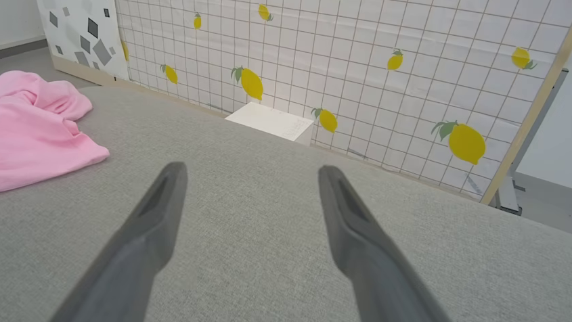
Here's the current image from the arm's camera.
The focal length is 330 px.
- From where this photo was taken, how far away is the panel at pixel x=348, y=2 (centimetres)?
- 77.7 cm
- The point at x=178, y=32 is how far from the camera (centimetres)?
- 102.4 cm
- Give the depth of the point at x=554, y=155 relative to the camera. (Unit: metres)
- 0.907 m
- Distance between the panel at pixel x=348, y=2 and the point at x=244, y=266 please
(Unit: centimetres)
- 70.2 cm
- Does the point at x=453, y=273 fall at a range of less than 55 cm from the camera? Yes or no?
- Yes
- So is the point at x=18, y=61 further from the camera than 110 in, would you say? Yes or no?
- No
